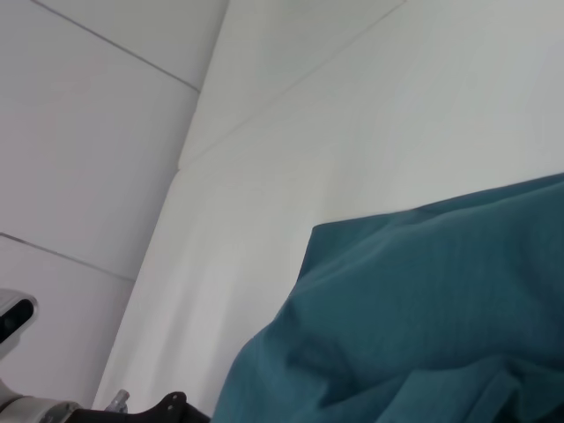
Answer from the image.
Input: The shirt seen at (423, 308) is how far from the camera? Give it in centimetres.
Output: It's roughly 26.0 cm from the lens.
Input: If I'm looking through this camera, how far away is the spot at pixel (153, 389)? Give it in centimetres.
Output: I'd estimate 63.6 cm.
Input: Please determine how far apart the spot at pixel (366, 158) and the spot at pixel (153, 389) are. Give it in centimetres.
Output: Best guess: 39.1 cm.
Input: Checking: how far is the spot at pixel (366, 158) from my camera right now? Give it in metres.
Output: Around 0.436 m.
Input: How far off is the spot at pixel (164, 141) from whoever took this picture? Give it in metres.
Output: About 1.017 m from the camera.
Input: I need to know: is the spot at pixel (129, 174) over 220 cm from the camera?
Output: no
